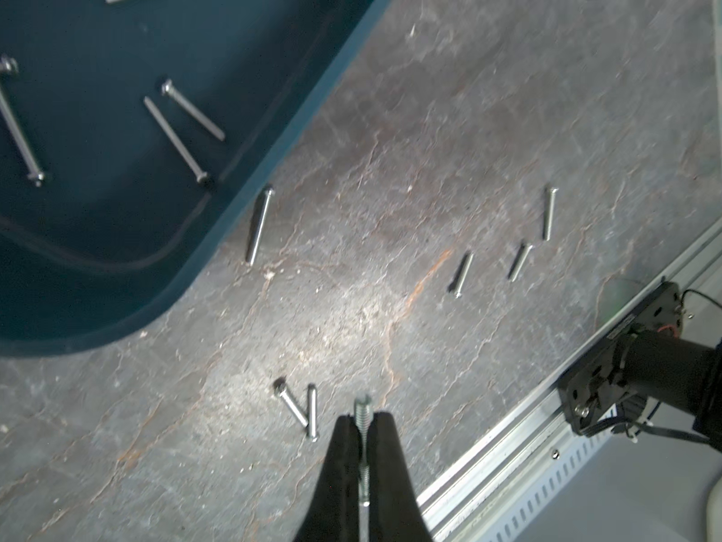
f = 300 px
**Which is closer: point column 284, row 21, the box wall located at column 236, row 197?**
the box wall located at column 236, row 197

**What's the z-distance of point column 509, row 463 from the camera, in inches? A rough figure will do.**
approximately 12 inches

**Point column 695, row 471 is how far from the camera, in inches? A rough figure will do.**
approximately 18 inches

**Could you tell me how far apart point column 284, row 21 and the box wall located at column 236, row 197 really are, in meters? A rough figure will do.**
approximately 0.12 meters

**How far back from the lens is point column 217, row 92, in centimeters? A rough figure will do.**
approximately 15 centimeters

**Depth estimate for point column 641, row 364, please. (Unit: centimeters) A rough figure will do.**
approximately 31 centimeters

